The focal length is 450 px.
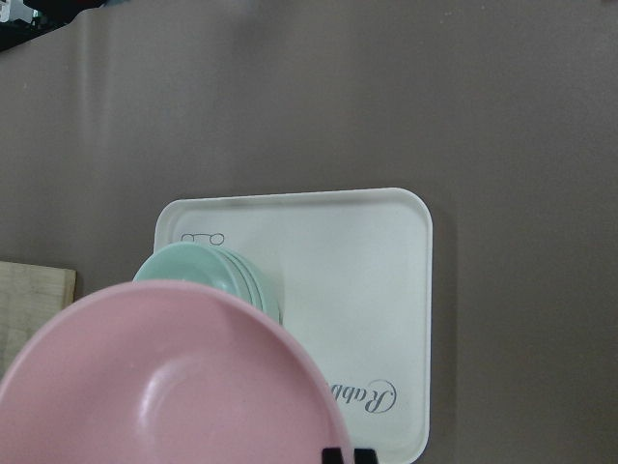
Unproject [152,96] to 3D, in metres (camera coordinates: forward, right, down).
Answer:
(0.548, -0.194, -0.165)

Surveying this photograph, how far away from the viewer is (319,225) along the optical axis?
0.413 m

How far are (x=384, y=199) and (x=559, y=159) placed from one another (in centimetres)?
13.4

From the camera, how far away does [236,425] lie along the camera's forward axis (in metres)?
0.194

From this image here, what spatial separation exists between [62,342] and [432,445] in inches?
11.02

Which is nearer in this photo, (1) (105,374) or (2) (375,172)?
(1) (105,374)

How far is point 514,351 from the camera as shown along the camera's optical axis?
325mm

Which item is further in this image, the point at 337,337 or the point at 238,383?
the point at 337,337

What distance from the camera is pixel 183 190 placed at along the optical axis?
0.503 meters

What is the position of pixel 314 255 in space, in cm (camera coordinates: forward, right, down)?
(41.2, 0.4, 2.3)

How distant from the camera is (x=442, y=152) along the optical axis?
0.368 m

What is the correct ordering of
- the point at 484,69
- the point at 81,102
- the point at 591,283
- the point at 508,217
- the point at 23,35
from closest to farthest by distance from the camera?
the point at 591,283
the point at 508,217
the point at 484,69
the point at 81,102
the point at 23,35

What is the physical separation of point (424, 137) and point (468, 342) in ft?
0.556

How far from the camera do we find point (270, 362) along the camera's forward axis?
0.192 meters

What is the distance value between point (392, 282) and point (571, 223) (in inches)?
5.44

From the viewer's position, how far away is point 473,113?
1.178 ft

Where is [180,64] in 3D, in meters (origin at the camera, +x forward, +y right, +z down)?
(0.531, -0.155, -0.198)

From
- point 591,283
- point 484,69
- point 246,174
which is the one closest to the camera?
point 591,283

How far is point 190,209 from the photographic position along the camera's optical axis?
1.612ft

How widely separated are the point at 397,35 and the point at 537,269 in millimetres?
233

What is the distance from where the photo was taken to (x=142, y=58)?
1.856ft

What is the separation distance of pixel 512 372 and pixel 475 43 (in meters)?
0.259

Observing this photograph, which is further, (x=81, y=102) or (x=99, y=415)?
(x=81, y=102)
